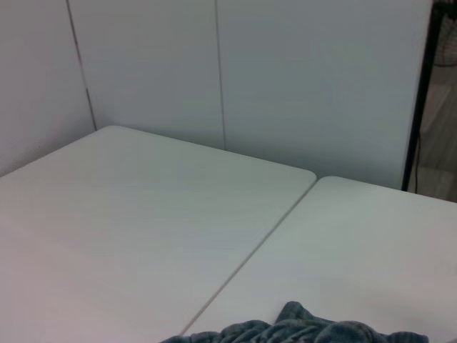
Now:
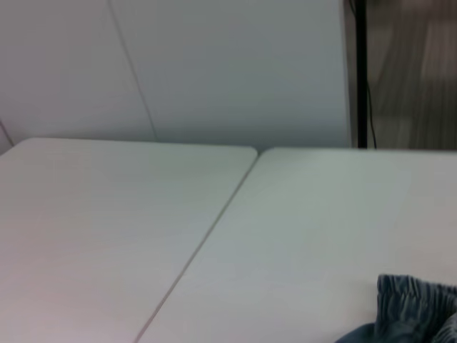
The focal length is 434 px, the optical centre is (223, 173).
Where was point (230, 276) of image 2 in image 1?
[285, 275]
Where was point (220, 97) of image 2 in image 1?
[292, 123]
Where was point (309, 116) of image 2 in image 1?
[369, 155]
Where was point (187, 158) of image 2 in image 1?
[252, 170]
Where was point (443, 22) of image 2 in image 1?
out of view
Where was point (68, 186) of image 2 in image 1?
[147, 174]
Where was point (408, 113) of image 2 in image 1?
[451, 168]
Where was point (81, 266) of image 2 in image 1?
[157, 241]
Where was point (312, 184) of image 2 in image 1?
[363, 215]
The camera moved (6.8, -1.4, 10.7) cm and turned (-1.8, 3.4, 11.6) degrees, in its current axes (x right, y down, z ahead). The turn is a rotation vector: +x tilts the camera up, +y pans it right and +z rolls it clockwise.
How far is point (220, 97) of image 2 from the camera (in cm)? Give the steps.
Match in image 1: (292, 123)
Lens distortion: small
Without the rotation = (292, 123) rotated by (1.8, -3.4, -11.6) degrees = (253, 99)
Parallax in x = 253 − 220 = 33 px
Pixels from centre = 253 − 223 = 30 px
Depth = (focal length × move right − pixels from centre × move ahead) ÷ parallax = (434 × 6.8 − 30 × 10.7) ÷ 33 = (2951.2 − 321) ÷ 33 = 2630.2 ÷ 33 = 79.7 cm
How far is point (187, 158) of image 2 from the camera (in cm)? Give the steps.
Match in image 1: (252, 170)
Lens distortion: small
Without the rotation = (252, 170) rotated by (1.8, -3.4, -11.6) degrees = (224, 153)
Parallax in x = 224 − 187 = 37 px
Pixels from centre = 224 − 223 = 1 px
Depth = (focal length × move right − pixels from centre × move ahead) ÷ parallax = (434 × 6.8 − 1 × 10.7) ÷ 37 = (2951.2 − 10.7) ÷ 37 = 2940.5 ÷ 37 = 79.5 cm
